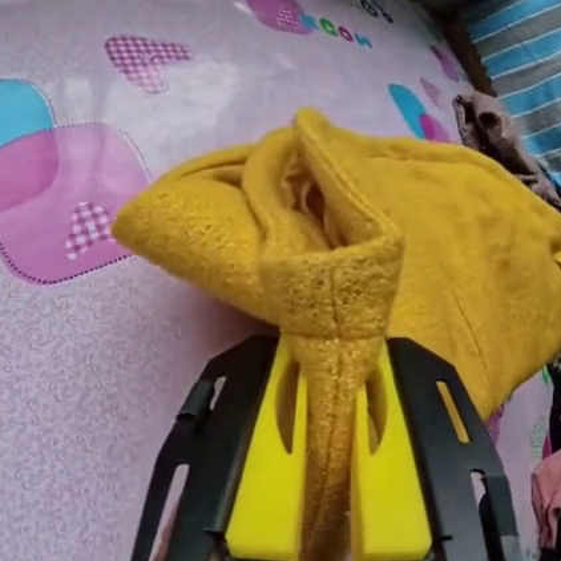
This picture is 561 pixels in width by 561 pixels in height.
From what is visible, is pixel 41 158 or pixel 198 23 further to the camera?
pixel 198 23

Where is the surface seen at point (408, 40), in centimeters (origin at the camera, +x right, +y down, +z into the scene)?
(34.2, -68.9, 91.4)

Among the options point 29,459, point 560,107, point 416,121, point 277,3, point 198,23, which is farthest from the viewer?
point 560,107

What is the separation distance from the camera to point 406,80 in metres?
0.787

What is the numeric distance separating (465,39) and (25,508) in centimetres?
164.7

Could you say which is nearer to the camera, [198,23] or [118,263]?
[118,263]

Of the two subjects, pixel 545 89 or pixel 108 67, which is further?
pixel 545 89

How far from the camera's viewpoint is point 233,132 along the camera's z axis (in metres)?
0.423

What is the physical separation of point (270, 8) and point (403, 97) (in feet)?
1.131

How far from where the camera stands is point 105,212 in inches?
12.18

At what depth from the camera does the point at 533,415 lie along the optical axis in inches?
28.69

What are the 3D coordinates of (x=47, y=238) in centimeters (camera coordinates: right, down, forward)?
(-18.9, -3.9, 27.4)

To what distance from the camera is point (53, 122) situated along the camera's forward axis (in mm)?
301

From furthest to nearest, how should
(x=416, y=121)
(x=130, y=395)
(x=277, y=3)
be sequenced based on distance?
1. (x=416, y=121)
2. (x=277, y=3)
3. (x=130, y=395)

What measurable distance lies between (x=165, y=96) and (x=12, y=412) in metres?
0.339

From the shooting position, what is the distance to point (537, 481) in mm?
653

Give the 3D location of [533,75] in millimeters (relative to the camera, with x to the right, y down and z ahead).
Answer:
(835, -736, 1004)

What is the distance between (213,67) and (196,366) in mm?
363

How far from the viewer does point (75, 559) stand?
0.683ft

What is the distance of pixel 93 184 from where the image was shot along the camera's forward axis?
0.310 meters

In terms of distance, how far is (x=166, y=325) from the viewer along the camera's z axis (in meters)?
0.313

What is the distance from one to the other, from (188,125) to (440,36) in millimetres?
1252

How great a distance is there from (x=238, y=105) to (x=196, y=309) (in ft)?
0.865
